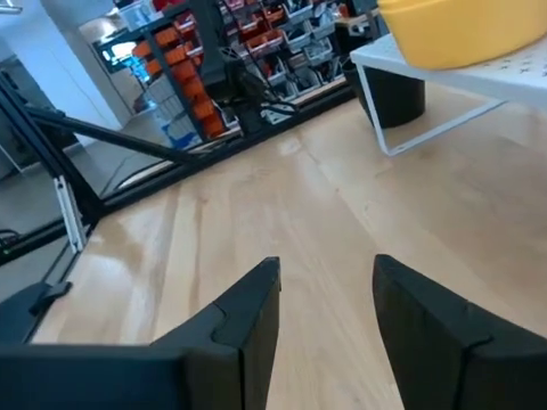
(1) Guess how far pixel [214, 66] is from the lens. [cm]
Solution: Maybe 66 centimetres.
(2) What's the z-distance of pixel [296, 136] from the camera? [cm]
Solution: Its depth is about 68 centimetres.
(3) Which has the larger distance to the camera, pixel [336, 378] or pixel [202, 249]?
Solution: My answer is pixel [202, 249].
(4) Which is at less depth: pixel [350, 336] or pixel [153, 336]?
Solution: Looks like pixel [350, 336].
